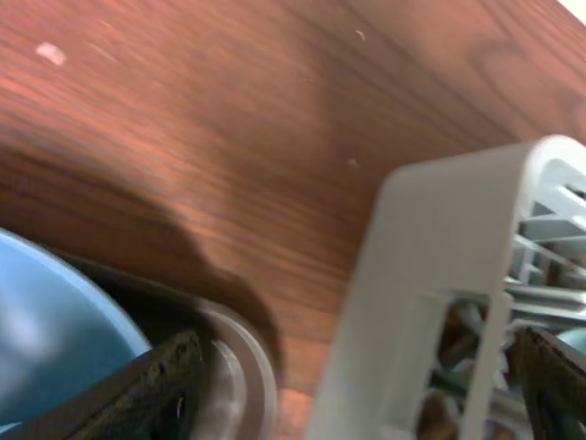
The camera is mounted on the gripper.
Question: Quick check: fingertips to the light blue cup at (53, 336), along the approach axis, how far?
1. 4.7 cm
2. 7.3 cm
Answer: 1.

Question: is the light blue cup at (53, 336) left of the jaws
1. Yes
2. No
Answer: 1.

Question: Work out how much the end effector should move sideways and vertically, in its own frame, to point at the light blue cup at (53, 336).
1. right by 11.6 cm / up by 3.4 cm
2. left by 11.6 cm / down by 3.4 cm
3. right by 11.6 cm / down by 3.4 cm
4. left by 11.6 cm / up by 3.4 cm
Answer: 2.

